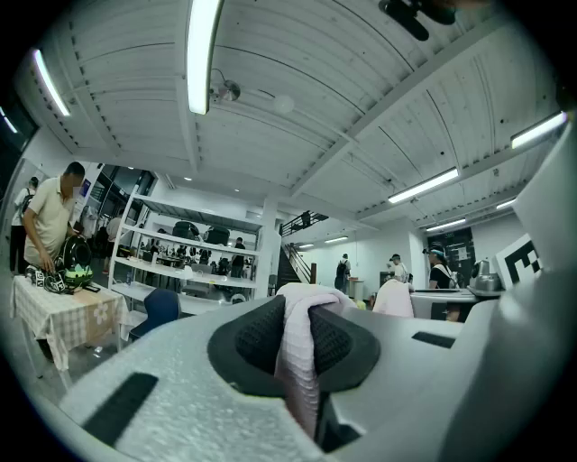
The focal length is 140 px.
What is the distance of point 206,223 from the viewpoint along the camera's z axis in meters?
2.007

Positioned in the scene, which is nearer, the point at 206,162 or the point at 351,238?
the point at 206,162

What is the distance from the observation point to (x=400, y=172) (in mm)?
1782

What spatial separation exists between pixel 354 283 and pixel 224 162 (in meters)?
4.652

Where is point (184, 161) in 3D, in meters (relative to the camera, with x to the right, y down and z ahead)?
(-1.887, -1.215, 1.969)

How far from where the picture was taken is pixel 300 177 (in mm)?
2367

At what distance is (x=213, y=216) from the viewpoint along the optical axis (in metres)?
1.669

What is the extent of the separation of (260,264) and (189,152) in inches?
79.10

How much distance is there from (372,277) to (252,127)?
4786 mm

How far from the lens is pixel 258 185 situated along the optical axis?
250.3cm

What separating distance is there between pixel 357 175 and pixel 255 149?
170.2cm

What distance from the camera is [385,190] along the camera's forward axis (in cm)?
232.3

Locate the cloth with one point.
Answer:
[302, 347]

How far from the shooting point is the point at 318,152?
1.759 meters

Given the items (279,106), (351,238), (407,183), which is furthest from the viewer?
(351,238)

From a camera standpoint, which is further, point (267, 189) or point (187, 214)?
point (267, 189)

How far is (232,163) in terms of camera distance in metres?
2.137

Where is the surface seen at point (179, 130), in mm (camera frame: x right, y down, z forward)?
(-1560, -1418, 1384)
